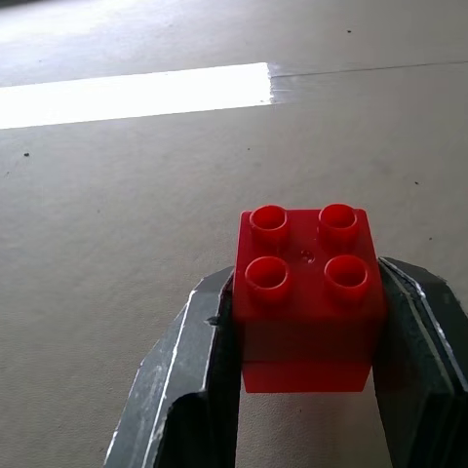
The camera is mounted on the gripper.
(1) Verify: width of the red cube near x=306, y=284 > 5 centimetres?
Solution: no
